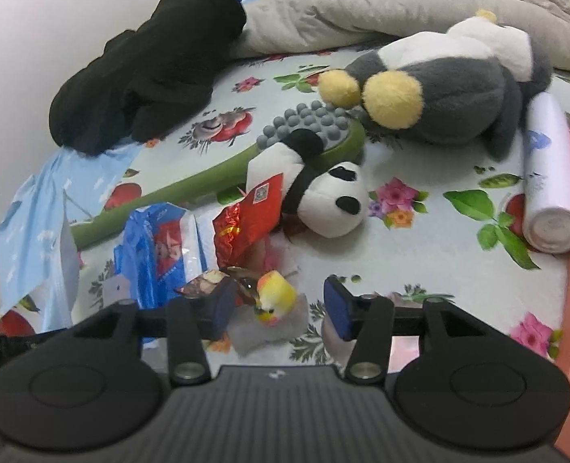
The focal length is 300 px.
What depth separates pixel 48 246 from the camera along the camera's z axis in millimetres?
367

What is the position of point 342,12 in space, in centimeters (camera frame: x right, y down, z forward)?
(10.4, -38.5, 42.0)

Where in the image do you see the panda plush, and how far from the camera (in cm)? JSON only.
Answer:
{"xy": [327, 197], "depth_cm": 21.8}

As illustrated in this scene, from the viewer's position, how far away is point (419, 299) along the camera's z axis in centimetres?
20.7

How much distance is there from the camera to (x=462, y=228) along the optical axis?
0.23 meters

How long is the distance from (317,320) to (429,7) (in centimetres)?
51.5

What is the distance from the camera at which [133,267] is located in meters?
0.22

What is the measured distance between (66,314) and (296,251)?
20.1 cm

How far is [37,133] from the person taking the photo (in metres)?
0.86

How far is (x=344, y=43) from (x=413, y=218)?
410 millimetres

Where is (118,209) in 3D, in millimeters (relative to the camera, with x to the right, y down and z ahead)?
(-205, -25, 329)

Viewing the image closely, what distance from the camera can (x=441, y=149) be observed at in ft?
0.93

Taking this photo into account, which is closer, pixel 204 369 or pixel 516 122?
pixel 204 369

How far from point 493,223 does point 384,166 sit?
0.12 m

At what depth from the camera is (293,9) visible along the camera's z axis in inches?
19.35

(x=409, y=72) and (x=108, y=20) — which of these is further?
(x=108, y=20)

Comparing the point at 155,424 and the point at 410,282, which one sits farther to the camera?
the point at 410,282

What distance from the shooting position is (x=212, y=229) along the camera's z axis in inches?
11.83
